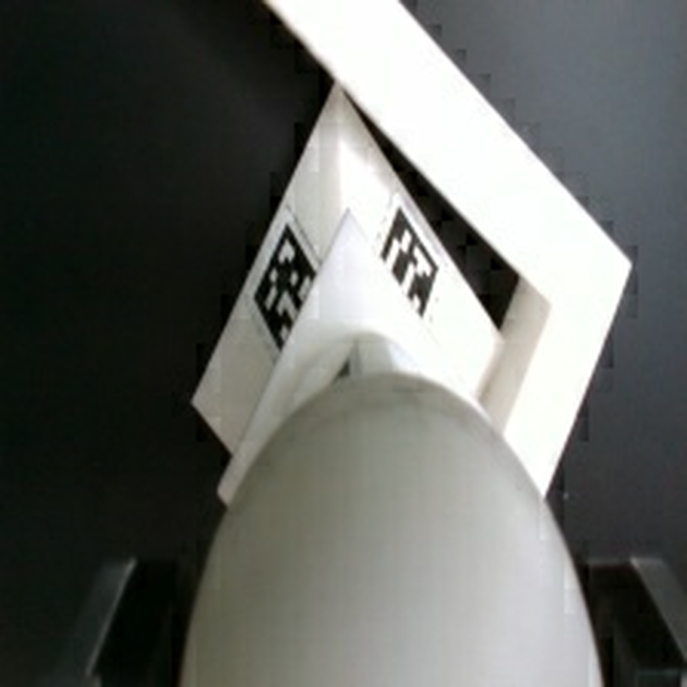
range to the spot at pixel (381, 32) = 0.152m
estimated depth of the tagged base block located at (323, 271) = 0.130m
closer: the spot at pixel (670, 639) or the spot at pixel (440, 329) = the spot at pixel (670, 639)
